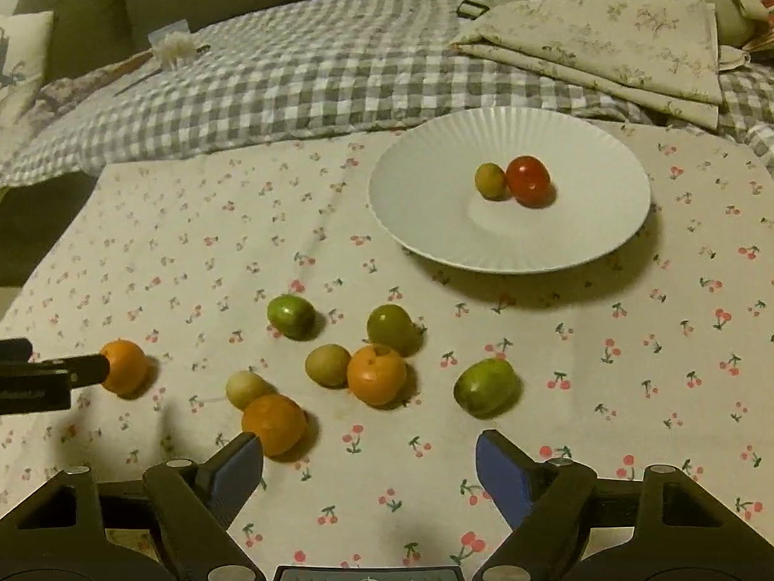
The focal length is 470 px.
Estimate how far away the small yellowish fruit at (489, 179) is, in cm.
36.4
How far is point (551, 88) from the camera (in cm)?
39.9
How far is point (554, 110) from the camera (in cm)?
39.2
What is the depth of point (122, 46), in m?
0.949
